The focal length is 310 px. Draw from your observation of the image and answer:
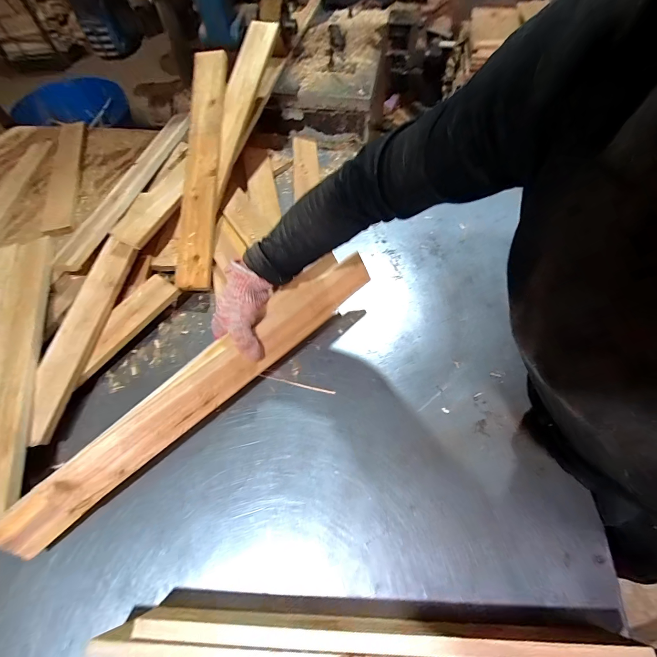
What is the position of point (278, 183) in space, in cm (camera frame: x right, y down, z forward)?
(-11.7, -34.2, 74.0)

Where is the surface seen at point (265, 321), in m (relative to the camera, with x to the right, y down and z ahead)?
(-0.088, -0.010, 0.442)

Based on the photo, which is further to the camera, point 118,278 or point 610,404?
point 118,278

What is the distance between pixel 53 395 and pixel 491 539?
0.614m

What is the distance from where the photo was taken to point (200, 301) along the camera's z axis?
1.884ft

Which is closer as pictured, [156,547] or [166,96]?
[156,547]

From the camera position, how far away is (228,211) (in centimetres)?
61.2

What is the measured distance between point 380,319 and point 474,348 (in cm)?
15.7

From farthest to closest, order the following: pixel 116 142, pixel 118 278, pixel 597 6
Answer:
1. pixel 116 142
2. pixel 118 278
3. pixel 597 6

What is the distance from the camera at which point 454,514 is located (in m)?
0.394

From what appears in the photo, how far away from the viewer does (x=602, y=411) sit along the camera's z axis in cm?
19.1

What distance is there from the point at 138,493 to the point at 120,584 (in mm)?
95

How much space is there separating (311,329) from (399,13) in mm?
1168

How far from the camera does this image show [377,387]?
48.3cm

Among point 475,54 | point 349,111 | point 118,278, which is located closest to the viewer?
point 118,278

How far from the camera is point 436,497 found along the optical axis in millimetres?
403

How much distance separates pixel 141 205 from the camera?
0.581 meters

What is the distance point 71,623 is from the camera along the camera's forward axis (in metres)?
0.350

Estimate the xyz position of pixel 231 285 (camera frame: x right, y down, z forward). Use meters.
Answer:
(-0.128, -0.056, 0.415)

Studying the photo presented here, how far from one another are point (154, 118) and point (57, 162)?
0.533 m

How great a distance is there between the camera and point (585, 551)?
373 mm

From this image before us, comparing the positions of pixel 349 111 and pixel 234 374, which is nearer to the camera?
pixel 234 374

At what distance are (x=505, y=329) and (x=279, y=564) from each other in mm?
475
